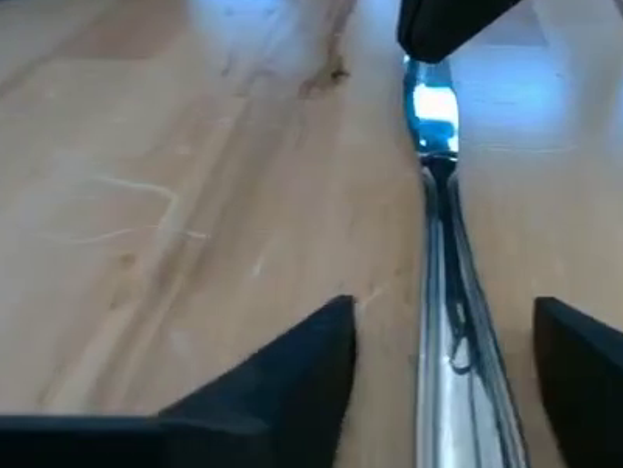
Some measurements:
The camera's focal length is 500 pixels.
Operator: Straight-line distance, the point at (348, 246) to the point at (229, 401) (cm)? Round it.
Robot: 7
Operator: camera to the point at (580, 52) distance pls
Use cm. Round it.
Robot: 18
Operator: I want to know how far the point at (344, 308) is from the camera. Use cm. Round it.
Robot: 10
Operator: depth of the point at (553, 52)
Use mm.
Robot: 186
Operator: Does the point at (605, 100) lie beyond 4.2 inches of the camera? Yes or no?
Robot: Yes
